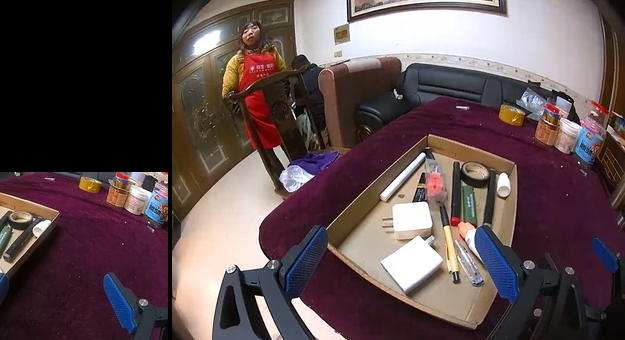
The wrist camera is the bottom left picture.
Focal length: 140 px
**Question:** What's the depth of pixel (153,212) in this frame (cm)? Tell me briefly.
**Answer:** Estimated at 46.6 centimetres.

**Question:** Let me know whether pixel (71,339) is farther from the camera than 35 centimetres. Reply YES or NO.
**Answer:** NO.

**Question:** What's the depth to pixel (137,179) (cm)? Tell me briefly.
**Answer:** 52.5 centimetres.

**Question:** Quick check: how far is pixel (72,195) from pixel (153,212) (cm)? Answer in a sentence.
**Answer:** My estimate is 33.0 centimetres.

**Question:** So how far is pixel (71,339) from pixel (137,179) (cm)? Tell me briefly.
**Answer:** 63.9 centimetres or so.

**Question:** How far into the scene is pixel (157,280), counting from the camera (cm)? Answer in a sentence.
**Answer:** It's 27.8 centimetres away.

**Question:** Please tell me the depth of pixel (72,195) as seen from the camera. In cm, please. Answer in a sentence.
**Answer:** Its depth is about 48.6 centimetres.

